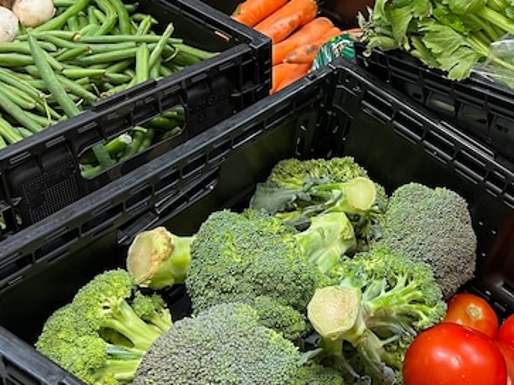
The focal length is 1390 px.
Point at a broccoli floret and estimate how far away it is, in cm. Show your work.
Position in the image: (261, 258)
Edges: (187, 271), (354, 244)
Apparent size = sqrt((354 - 187)**2 + (271 - 244)**2) = 169 px
True size ~ 12.8 cm
Depth = focal length * true size / apparent size = 1390 * 12.8 / 169 = 105.3 cm
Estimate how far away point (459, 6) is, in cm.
114.3
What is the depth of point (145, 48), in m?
1.292
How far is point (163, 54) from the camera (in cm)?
131.3
